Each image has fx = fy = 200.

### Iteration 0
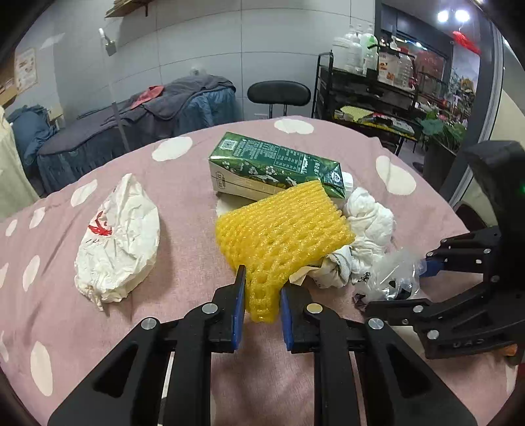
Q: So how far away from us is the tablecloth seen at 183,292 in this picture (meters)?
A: 0.139
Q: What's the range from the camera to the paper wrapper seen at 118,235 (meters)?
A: 0.145
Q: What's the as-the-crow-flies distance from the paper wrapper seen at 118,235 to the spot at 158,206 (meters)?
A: 0.063
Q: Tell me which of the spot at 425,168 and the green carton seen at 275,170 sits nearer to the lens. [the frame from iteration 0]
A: green carton seen at 275,170
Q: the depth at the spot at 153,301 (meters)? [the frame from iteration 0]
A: 0.131

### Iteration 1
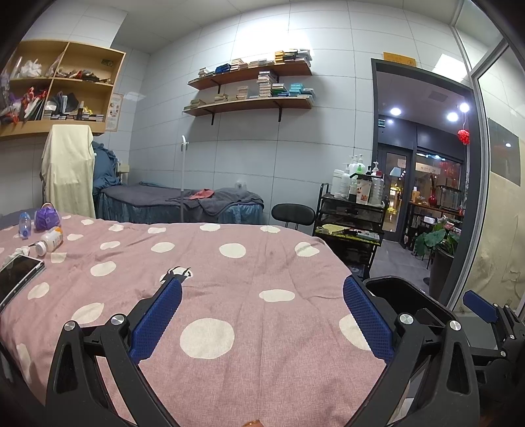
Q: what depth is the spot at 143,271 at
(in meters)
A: 0.363
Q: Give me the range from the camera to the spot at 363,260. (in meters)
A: 0.949
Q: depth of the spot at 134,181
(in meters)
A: 2.441
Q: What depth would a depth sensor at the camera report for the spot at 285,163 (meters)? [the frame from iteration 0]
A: 0.164
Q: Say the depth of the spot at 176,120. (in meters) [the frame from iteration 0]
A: 0.575
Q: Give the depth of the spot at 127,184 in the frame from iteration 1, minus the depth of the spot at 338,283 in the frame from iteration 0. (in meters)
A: 2.381
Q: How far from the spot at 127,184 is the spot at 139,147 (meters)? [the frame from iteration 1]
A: 0.612
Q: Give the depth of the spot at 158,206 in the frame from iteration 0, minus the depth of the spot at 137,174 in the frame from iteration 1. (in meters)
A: -2.188
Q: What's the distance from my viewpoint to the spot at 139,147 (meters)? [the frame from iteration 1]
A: 2.325
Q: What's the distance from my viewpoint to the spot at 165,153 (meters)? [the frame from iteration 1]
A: 2.086
